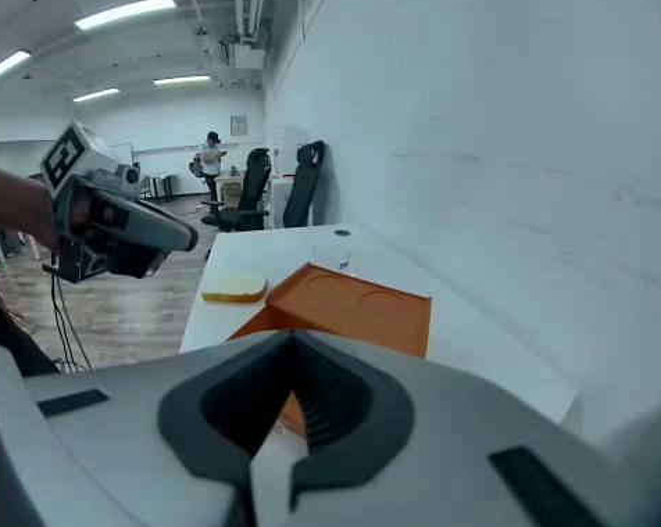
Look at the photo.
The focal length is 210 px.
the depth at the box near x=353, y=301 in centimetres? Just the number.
35.3
